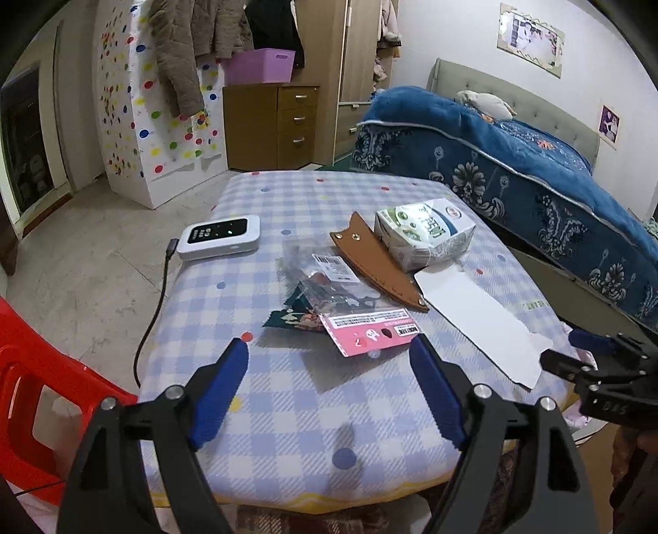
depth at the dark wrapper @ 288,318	18.1 centimeters.
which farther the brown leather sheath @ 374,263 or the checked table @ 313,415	The brown leather sheath.
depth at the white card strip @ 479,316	21.9 centimeters.
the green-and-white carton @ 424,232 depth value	24.9 centimeters.
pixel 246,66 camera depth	100.4 centimeters.
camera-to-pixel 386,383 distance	16.8 centimeters.
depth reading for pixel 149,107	80.7 centimeters.
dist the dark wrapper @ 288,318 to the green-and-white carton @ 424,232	16.5 centimeters.
